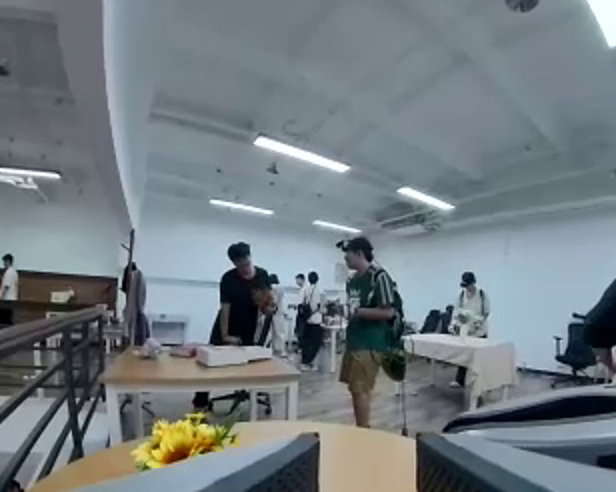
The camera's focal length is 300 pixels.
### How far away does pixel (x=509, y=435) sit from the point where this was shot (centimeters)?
8

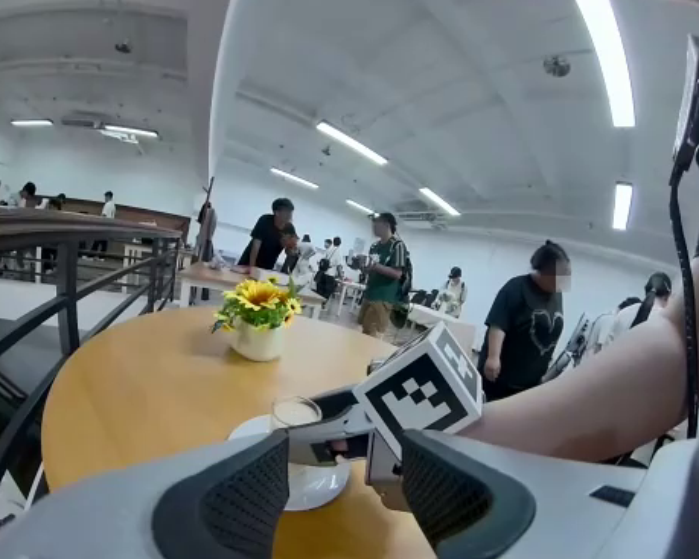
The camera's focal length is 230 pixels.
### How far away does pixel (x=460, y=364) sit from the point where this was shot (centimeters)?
15

